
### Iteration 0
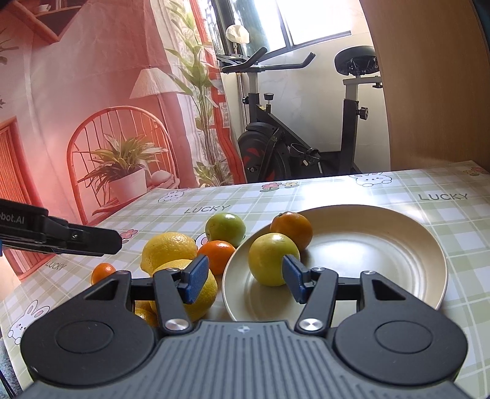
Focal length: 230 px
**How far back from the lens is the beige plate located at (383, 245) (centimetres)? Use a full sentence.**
The distance from the camera to the beige plate located at (383, 245) comes out to 19 cm.


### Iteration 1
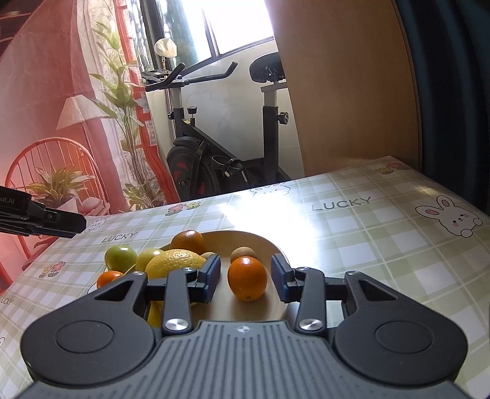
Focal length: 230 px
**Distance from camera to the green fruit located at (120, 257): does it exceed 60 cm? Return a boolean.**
false

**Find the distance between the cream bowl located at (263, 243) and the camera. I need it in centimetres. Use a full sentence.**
The depth of the cream bowl located at (263, 243) is 23 cm.

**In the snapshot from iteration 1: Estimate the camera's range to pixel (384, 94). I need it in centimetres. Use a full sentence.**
By my estimate, pixel (384, 94) is 37 cm from the camera.

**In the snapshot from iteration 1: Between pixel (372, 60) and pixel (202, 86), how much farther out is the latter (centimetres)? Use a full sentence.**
Behind pixel (372, 60), at a greater camera distance, sits pixel (202, 86), by 94 cm.

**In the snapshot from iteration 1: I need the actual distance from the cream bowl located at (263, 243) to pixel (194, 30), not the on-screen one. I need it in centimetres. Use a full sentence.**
The estimated distance from pixel (194, 30) to the cream bowl located at (263, 243) is 167 cm.

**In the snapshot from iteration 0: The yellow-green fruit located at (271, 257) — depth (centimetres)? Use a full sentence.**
In camera coordinates, the yellow-green fruit located at (271, 257) has a depth of 18 cm.

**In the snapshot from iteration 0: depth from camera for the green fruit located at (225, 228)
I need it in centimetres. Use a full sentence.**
Along the camera's viewing axis, the green fruit located at (225, 228) is 25 cm out.

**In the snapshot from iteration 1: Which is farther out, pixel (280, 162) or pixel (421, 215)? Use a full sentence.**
From the camera's viewpoint, the farther of pixel (280, 162) and pixel (421, 215) is pixel (280, 162).

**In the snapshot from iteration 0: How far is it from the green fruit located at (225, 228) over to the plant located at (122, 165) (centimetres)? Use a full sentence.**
The plant located at (122, 165) lies at a distance from the green fruit located at (225, 228) of about 58 cm.

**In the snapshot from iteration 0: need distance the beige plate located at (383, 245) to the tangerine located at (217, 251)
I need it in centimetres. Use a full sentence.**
The Euclidean distance from the beige plate located at (383, 245) to the tangerine located at (217, 251) measures 17 cm.

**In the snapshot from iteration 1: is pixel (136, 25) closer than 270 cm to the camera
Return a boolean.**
true

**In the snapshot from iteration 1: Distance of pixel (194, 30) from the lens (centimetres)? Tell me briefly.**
From the lens, pixel (194, 30) is about 126 cm away.

